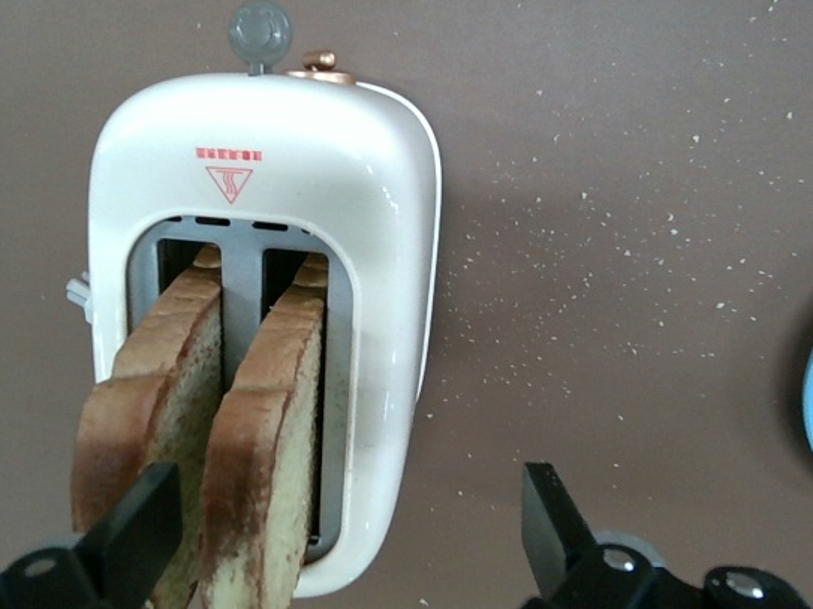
To reach the toaster seen at (267, 166), the hand has to go left.
To be aimed dead at the toaster seen at (267, 166), I should move in my camera view up.
The separation between the fingertips and the bread seen at (259, 460) measures 3 cm.
The fingertips would draw level with the toaster seen at (267, 166) after a forward move of 5 cm.
